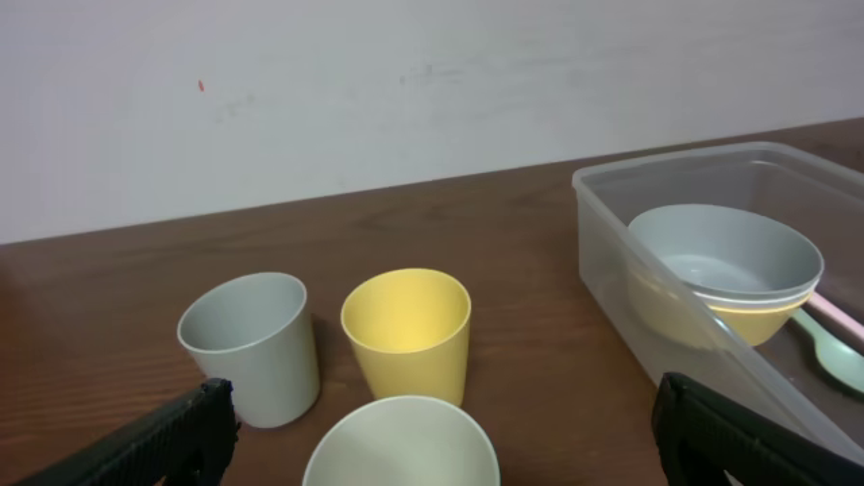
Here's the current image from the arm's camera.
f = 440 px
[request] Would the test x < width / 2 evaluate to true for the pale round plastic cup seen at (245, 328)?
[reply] yes
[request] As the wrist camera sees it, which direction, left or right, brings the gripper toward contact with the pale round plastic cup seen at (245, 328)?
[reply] left
